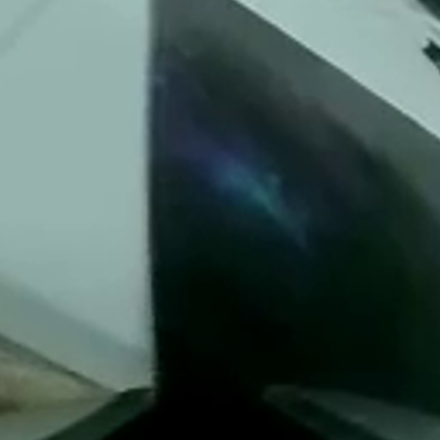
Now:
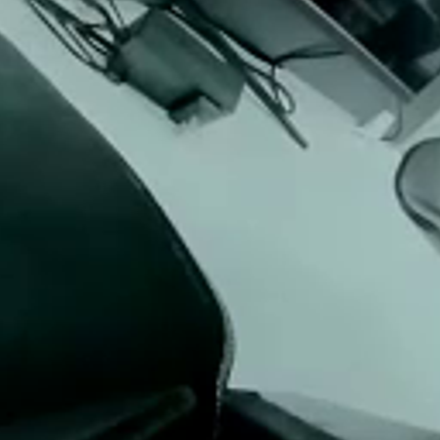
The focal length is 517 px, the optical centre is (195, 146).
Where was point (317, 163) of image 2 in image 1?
out of view
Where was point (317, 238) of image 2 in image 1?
out of view
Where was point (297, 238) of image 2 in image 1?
out of view
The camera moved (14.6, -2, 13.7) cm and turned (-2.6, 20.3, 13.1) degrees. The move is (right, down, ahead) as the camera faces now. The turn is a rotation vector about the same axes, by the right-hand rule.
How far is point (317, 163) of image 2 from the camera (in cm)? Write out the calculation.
Same point in image 1: out of view, so can't triangulate
Depth by eye ~ 53.2 cm
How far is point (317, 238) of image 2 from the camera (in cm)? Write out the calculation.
Same point in image 1: out of view, so can't triangulate
Depth by eye ~ 38.7 cm
